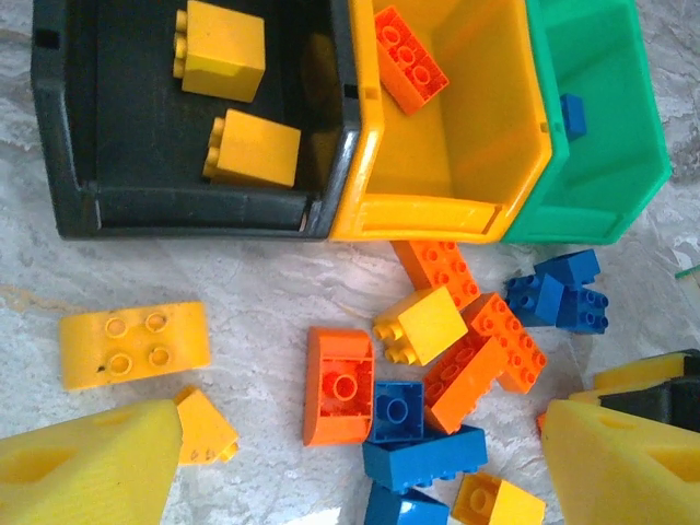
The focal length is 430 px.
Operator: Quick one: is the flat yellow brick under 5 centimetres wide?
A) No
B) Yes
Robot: B
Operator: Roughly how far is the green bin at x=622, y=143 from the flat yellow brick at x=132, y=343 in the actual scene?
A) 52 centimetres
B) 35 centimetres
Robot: B
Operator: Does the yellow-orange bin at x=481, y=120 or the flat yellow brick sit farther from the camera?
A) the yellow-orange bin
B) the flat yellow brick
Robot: A
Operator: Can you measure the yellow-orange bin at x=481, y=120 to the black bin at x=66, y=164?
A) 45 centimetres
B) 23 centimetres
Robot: B
